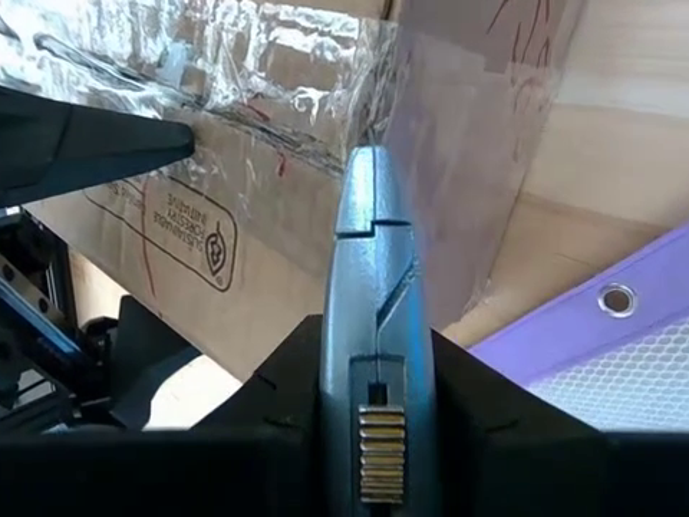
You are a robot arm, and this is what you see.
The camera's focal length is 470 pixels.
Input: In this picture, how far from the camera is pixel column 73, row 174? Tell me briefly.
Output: Somewhere near 5 inches.
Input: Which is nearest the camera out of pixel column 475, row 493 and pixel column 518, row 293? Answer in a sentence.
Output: The closer one is pixel column 475, row 493.
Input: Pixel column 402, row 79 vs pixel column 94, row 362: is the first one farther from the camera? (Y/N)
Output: N
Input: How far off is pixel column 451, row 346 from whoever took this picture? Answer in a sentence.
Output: Its depth is about 3 inches.
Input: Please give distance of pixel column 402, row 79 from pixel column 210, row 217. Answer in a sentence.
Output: It's about 3 inches.
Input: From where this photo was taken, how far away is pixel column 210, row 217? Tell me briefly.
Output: Approximately 5 inches.
